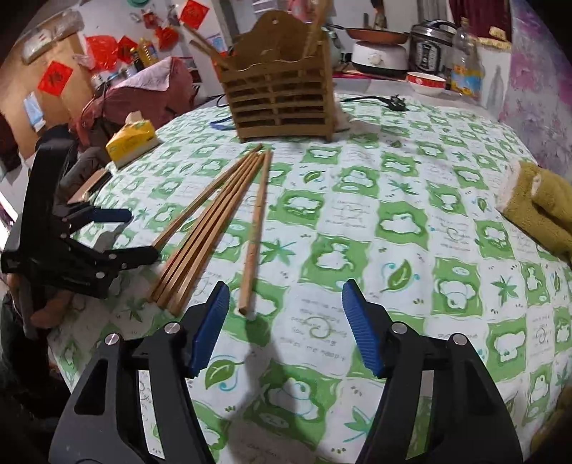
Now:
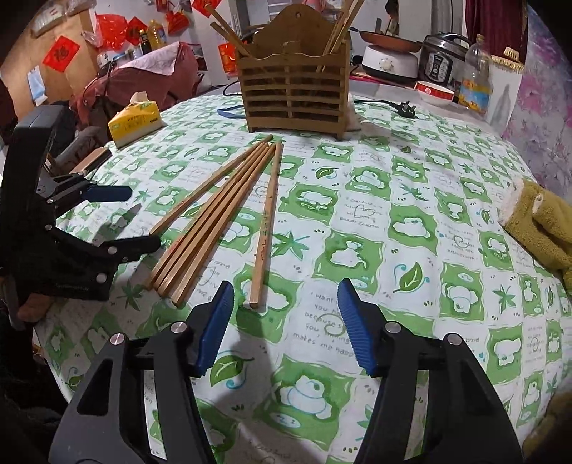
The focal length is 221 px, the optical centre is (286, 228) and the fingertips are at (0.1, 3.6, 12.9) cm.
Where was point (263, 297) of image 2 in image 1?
[252, 303]
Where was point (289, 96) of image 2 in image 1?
[274, 104]
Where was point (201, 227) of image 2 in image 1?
[195, 239]
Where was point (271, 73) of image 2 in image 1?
[253, 83]
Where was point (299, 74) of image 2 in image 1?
[280, 81]
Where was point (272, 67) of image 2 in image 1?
[254, 77]
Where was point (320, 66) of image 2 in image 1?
[301, 71]
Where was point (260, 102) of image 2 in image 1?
[246, 112]
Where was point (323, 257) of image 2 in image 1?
[309, 261]
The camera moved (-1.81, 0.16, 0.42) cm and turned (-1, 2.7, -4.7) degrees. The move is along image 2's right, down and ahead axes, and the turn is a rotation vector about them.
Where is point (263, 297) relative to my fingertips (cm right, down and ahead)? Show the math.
Same point in image 1: (252, 303)
Lens distortion: small
With the camera's turn undone = (252, 303) rotated by (1, -2.7, 4.7) degrees = (236, 296)
Disparity in x = 236 - 263 = -27 px
Pixels from centre = 236 - 286 = -50 px
Depth = (focal length · move right - pixels from centre · move ahead) / disparity = (221 · (-1.81) - (-50) · 0.42) / (-27) = (-400.01 - (-21)) / (-27) = -379.01 / (-27) = 14.0 cm
Right of the camera ≈ -1.5 cm
Down from the camera ≈ 4.6 cm
Offset = (right, down, depth) - fingertips = (-1.5, 4.6, 14.0) - (0.1, 3.6, 12.9) = (-1.6, 1.0, 1.1) cm
If I closed now, would that point be between the fingertips? maybe
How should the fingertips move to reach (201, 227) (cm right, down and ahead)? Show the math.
Same point in image 1: (195, 239)
Lens distortion: too large to triangulate
Depth by eye ≈ 17.3 cm
Right of the camera ≈ -7.0 cm
Down from the camera ≈ -0.1 cm
Offset = (right, down, depth) - fingertips = (-7.0, -0.1, 17.3) - (0.1, 3.6, 12.9) = (-7.1, -3.7, 4.4) cm
If I closed now, would that point be between the fingertips? no
